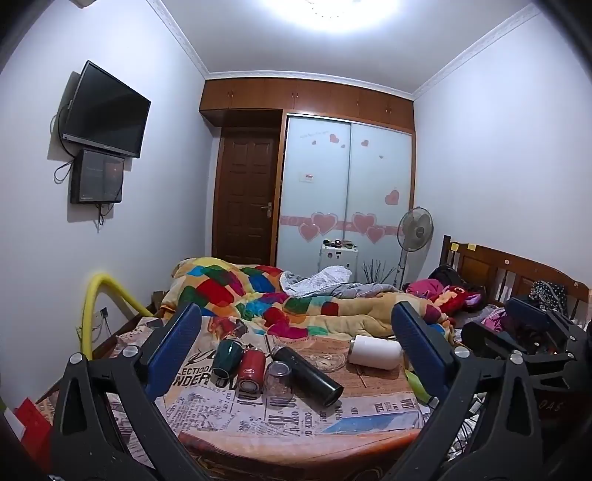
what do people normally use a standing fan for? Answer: moving air to cool down
At what distance from the camera does the white cup seen at <376, 352> appear? (in cm) Answer: 50.7 cm
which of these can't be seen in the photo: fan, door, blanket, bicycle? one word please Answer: bicycle
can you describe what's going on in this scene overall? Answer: it's a bedroom with white walls, a messy bed with a colorful blanket, and a sliding wardrobe decorated with hearts at the back. in front, several cups and bottles are lying on a newspaper-print surface between dark gripper parts. a screen is mounted on the left wall and a fan stands on the right.
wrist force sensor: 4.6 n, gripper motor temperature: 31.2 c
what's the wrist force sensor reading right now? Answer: the wrist force sensor reads 4.6 n.
I'd like the distance from the camera to the dark green cup seen at <226, 358>. (in cm) Answer: 47.2 cm
does the red cup seen at <251, 370> sit closer to the lens than the bed seen at <333, 307> does
(yes/no) Answer: Yes
